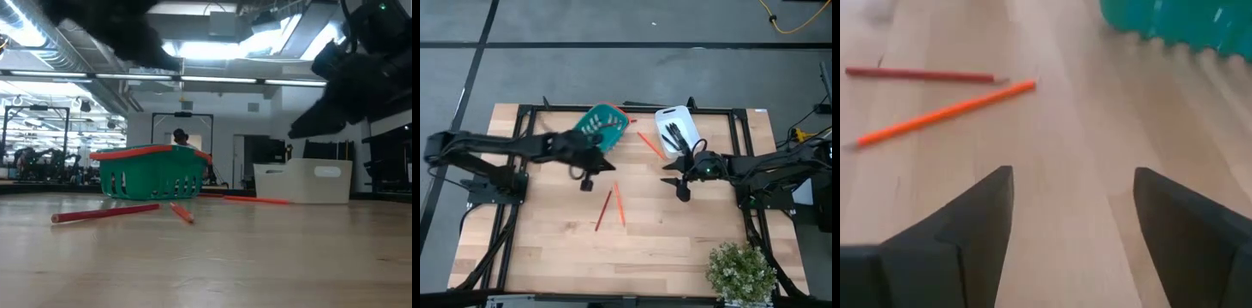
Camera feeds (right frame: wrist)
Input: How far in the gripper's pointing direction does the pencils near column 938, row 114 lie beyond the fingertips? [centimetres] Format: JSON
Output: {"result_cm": 17.2}
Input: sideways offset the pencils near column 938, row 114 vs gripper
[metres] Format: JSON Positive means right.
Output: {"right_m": -0.109}
